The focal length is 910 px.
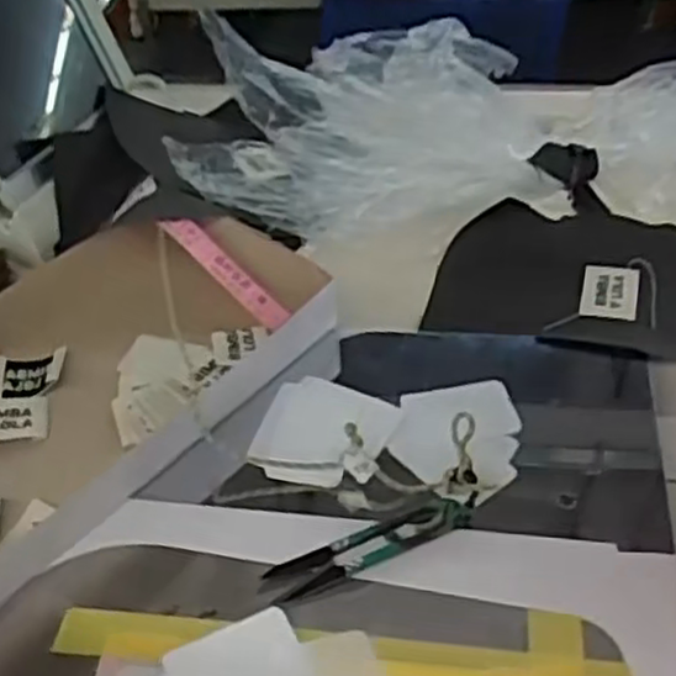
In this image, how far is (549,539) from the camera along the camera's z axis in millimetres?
453

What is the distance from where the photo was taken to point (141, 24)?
2.561 metres

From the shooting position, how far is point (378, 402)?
0.526 m

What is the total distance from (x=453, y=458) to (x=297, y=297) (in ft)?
0.511

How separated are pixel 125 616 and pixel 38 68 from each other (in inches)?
15.83

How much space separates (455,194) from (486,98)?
81 millimetres

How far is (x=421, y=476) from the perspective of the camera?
0.478 metres

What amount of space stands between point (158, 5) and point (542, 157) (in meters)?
2.150

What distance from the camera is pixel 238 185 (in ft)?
2.060

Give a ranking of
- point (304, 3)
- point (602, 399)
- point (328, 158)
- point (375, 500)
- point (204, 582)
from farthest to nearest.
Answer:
1. point (304, 3)
2. point (328, 158)
3. point (602, 399)
4. point (375, 500)
5. point (204, 582)

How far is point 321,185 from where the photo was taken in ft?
1.958

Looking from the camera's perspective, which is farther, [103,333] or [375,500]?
[103,333]

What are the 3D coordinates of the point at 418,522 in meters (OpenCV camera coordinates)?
(0.041, 0.095, 0.459)

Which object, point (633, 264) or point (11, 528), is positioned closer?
point (11, 528)

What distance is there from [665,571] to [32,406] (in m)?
0.356

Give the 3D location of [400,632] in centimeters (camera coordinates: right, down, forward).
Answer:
(2.9, 13.8, 41.4)

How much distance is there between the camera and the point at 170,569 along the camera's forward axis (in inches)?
17.46

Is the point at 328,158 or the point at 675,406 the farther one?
the point at 328,158

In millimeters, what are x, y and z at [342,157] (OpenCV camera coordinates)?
(2, -114, 608)

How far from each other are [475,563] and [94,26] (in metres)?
0.458

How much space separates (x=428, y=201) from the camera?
0.607 metres

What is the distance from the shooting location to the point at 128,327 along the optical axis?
22.66 inches

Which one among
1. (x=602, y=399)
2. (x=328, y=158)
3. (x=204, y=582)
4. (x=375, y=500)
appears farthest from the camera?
(x=328, y=158)
